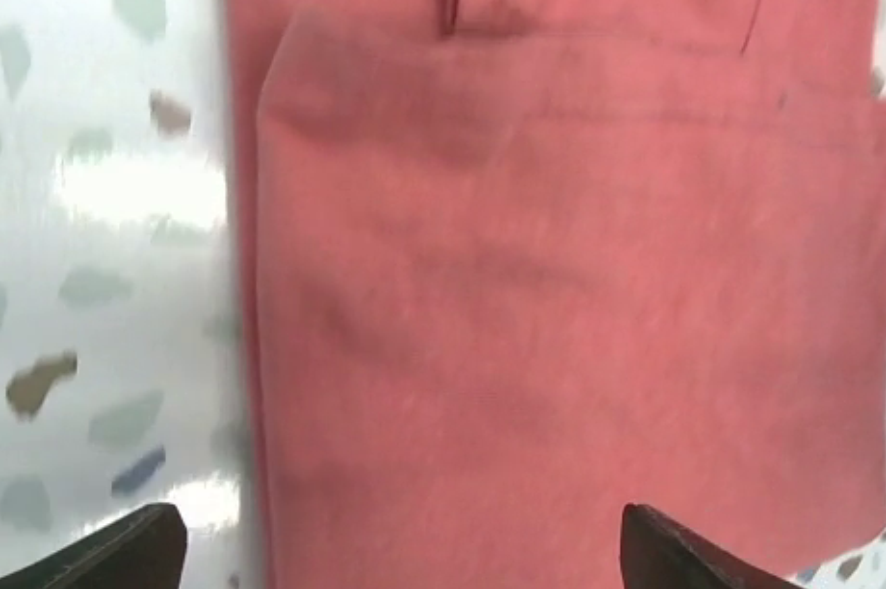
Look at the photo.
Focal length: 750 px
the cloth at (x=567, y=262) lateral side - Right.
